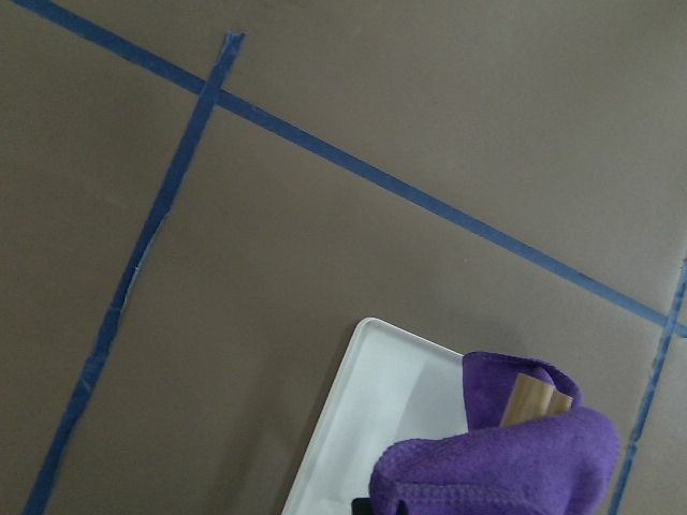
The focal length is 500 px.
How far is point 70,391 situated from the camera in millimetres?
276

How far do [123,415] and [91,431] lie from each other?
19mm

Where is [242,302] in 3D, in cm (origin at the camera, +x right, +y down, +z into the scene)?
(-6.2, 2.5, 30.4)

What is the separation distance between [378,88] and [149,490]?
28.5 centimetres

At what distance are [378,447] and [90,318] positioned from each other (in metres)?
0.197

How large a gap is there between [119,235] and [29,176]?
5.4 centimetres

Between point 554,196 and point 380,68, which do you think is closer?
point 380,68

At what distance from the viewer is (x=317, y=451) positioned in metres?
0.321

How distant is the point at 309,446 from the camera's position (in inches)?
12.58

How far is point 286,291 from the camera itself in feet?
1.025

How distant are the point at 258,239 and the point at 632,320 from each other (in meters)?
0.309

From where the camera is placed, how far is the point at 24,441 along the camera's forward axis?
269 millimetres

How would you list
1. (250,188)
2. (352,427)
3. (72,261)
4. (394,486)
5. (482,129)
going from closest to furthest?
(394,486) < (72,261) < (250,188) < (352,427) < (482,129)

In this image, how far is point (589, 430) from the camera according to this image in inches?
9.03

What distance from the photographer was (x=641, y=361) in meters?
0.408

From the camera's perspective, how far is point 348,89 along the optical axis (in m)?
0.322

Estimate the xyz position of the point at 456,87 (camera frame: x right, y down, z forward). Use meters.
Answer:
(0.078, -0.120, 0.347)

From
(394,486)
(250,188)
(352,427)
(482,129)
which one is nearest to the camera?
(394,486)

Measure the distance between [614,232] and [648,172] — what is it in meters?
0.061

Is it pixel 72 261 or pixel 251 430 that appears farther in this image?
pixel 251 430

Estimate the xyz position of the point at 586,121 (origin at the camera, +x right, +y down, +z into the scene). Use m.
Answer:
(0.187, -0.107, 0.385)

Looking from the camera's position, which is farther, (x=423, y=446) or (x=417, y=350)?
(x=417, y=350)

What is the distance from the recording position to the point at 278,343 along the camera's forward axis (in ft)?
1.023
